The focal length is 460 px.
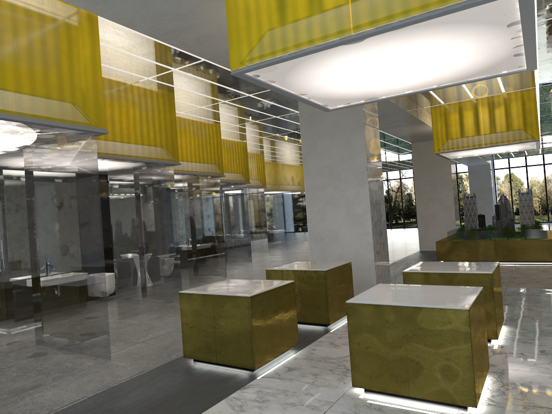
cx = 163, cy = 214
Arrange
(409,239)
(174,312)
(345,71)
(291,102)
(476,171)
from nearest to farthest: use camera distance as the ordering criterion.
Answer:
(345,71) → (174,312) → (291,102) → (409,239) → (476,171)

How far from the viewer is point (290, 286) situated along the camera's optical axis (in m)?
7.59

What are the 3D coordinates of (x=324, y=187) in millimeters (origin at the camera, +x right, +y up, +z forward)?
(4159, 677, 11910)

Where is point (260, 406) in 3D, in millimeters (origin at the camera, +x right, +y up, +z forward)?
(1145, -2306, 5506)

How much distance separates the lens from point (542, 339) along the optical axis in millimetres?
7359

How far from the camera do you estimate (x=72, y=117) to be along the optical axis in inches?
289

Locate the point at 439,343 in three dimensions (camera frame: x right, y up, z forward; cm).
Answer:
(303, -143, 506)

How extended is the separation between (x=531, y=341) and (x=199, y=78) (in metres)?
8.68

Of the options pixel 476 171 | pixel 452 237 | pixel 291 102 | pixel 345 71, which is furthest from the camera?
pixel 476 171

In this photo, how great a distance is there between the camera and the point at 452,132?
661 inches

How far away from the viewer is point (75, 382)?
22.3 ft

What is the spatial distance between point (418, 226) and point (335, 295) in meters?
16.6

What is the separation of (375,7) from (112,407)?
551cm

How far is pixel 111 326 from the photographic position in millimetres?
10400

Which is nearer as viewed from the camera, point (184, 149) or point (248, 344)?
point (248, 344)

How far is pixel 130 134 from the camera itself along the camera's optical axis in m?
11.5

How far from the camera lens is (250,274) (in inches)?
712

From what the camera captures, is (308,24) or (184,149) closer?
(308,24)

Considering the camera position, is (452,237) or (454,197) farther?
(454,197)

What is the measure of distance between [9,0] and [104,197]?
867cm

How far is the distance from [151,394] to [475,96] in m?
16.1

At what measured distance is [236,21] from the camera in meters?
5.87

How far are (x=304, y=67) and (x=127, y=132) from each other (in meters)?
6.18
